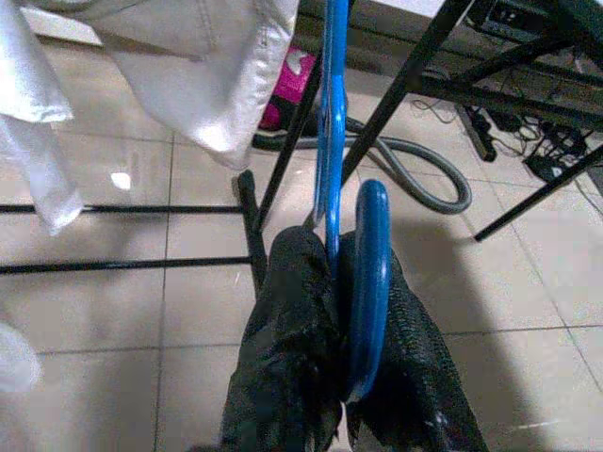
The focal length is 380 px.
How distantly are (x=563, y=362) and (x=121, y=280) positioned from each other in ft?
3.684

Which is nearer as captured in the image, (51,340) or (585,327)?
(51,340)

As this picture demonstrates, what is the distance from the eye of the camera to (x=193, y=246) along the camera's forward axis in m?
0.868

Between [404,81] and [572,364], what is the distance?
3.110ft

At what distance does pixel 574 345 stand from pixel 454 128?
81.6 centimetres

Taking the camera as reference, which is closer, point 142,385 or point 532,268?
point 142,385

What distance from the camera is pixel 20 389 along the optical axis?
653 millimetres

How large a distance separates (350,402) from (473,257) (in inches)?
45.56

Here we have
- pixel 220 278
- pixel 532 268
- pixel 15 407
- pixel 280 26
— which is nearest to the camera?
pixel 280 26

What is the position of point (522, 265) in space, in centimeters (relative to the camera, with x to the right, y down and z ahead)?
(67.1, 12.9, 113.9)

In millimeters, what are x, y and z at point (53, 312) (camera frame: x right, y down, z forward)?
(-477, 173, 726)

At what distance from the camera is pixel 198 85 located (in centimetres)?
44.6

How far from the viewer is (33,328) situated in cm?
70.4

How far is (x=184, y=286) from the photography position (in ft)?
2.684

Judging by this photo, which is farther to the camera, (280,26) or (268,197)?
(268,197)

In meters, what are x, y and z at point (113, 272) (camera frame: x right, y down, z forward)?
(-0.394, 0.105, 0.794)

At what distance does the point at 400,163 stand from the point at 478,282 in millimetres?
430

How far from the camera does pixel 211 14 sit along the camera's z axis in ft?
1.152

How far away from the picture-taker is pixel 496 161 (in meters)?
1.380

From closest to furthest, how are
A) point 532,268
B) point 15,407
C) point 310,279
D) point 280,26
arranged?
point 310,279, point 280,26, point 15,407, point 532,268

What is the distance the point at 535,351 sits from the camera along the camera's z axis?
0.993 meters

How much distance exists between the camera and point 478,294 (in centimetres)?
103.8

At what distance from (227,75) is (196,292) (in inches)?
20.60
